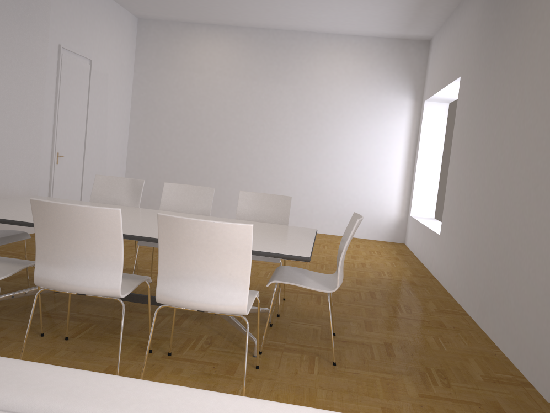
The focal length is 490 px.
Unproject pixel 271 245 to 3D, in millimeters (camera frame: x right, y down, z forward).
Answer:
(-23, 236, 2977)

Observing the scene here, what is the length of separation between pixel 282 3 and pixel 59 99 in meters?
3.42

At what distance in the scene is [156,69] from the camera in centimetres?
884

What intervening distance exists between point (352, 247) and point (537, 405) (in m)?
4.86

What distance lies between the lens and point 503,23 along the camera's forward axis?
174 inches

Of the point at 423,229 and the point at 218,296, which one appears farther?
the point at 423,229

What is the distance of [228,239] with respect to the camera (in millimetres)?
2351

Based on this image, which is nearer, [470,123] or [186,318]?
[186,318]

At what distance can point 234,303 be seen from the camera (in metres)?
2.44

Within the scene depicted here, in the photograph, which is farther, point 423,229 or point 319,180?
point 319,180

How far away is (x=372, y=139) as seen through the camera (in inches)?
334

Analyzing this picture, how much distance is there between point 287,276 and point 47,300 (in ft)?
6.22

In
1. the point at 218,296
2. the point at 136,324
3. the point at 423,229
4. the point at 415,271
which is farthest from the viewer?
the point at 423,229

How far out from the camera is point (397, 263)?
6.71 metres

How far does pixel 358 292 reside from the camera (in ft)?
16.2

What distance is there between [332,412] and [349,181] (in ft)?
26.1

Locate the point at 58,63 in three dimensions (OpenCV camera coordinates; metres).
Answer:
(-2.89, -1.91, 6.51)

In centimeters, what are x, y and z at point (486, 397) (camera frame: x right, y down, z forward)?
(123, 111, 286)

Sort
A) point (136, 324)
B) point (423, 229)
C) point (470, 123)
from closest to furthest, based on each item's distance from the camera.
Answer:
point (136, 324) < point (470, 123) < point (423, 229)

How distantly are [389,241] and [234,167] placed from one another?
3059mm

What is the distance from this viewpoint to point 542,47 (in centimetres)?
349

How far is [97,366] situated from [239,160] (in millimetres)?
6312

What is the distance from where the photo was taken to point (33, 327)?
320 cm
